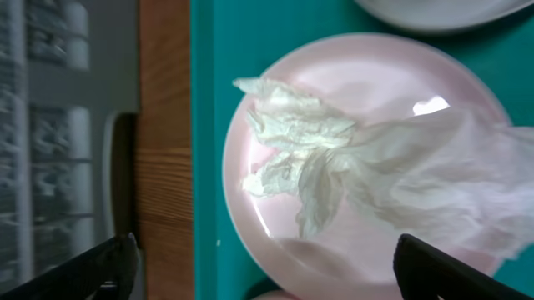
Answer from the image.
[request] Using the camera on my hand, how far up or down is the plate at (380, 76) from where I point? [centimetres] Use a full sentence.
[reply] To line the gripper up with the plate at (380, 76) in its own frame, it must move 4.1cm up.
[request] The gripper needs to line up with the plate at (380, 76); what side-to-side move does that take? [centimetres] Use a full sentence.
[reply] Laterally, the plate at (380, 76) lies away from the gripper tips by 7.7cm to the right.
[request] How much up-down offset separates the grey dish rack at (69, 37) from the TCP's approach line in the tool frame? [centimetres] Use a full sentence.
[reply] On the wrist cam picture, the grey dish rack is away from where the fingers aim, vertically, by 6.2cm up.
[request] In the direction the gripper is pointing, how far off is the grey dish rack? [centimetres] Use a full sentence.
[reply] Along the gripper's pointing direction, the grey dish rack lies ahead of the fingertips by 19.6cm.
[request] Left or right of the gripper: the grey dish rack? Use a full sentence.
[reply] With respect to the fingers, the grey dish rack is located on the left.
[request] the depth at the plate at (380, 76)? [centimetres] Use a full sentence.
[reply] In camera coordinates, the plate at (380, 76) has a depth of 17.9cm.
